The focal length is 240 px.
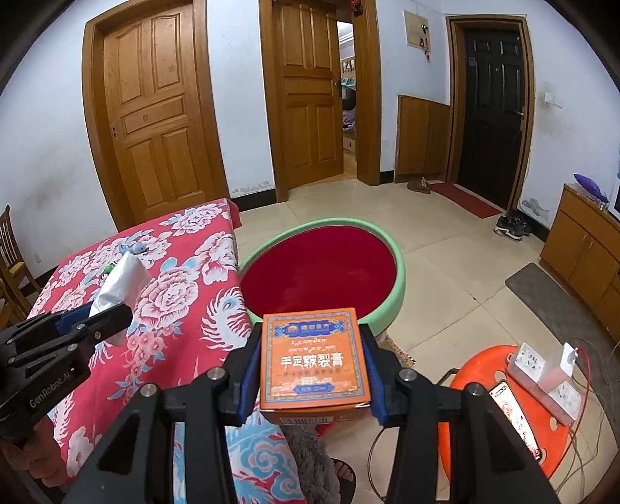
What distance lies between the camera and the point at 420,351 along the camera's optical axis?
0.759 meters

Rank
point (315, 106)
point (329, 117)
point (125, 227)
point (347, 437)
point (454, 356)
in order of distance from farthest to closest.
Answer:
point (329, 117)
point (315, 106)
point (125, 227)
point (454, 356)
point (347, 437)

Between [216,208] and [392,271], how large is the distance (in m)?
0.377

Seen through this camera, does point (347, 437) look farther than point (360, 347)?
Yes

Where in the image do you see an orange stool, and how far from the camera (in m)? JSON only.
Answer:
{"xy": [478, 371], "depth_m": 0.254}

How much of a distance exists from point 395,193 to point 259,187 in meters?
1.129

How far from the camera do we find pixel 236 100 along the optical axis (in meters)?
1.241

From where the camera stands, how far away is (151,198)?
1559 mm

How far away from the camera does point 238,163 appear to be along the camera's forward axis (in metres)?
1.520

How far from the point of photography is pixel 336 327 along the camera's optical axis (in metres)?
0.102

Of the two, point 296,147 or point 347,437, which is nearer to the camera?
point 347,437

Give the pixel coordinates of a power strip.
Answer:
(543, 376)

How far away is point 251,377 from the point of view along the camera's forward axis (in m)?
0.080

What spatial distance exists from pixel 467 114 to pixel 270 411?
109.94 inches

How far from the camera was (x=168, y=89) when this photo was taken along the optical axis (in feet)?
3.689

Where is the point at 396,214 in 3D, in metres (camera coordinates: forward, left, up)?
(1.573, -0.605, 0.387)

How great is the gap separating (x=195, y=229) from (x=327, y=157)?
2030 millimetres

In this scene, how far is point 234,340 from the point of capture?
0.697 feet

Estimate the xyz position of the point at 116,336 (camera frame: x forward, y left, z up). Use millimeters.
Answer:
(126, 143, -49)
